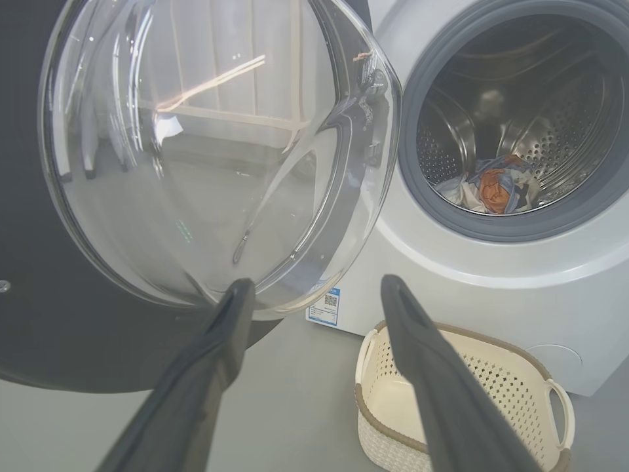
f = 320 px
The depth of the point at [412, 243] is 54.0 cm.
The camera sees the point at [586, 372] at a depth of 52.8 cm.
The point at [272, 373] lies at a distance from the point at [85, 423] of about 31.2 cm.
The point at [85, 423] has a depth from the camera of 52.3 cm.
